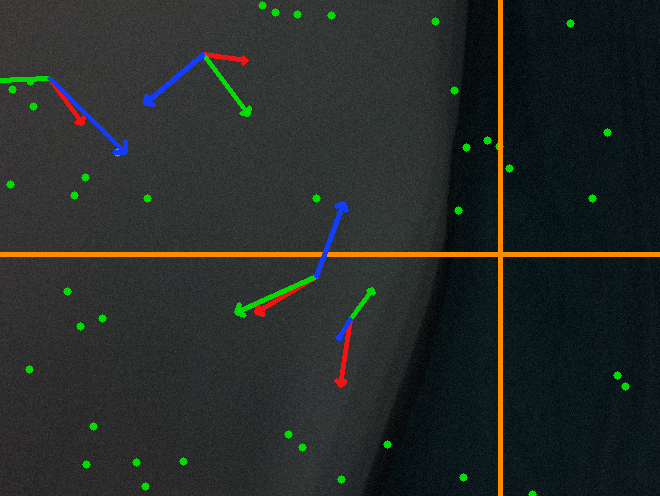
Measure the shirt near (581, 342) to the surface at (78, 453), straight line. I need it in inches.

10.5 in

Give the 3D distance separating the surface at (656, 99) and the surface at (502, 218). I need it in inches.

12.9 in

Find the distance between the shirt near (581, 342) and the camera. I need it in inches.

14.6 in

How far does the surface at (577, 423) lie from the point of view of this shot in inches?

13.8 in

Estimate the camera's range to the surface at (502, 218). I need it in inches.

12.4 in

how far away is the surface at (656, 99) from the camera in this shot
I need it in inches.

23.1 in

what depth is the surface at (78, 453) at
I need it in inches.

6.0 in

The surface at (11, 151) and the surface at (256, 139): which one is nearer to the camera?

the surface at (11, 151)

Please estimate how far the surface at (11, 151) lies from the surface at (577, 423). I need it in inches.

10.5 in

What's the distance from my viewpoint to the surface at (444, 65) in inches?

12.7 in

